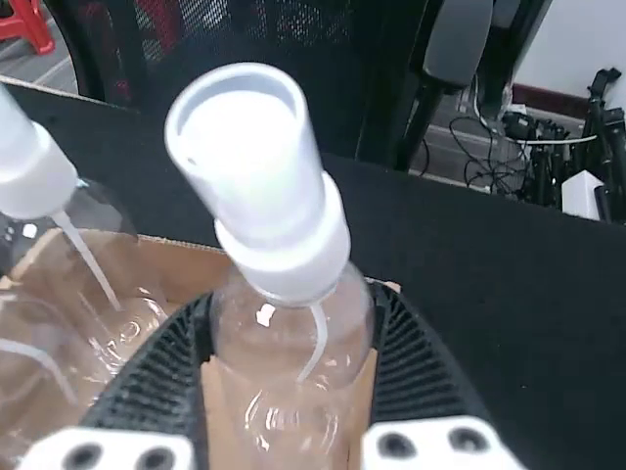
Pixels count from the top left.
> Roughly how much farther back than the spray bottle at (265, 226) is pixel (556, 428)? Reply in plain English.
Approximately 12.2 cm.
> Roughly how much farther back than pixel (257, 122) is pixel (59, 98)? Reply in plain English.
Approximately 24.9 cm.
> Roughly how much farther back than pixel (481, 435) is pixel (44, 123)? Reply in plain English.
Approximately 22.6 cm.
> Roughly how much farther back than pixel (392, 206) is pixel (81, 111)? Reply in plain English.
Approximately 4.1 cm.
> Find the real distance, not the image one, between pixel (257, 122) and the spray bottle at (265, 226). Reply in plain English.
Somewhere around 1.8 cm.
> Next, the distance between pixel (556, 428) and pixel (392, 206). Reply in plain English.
Around 13.8 cm.
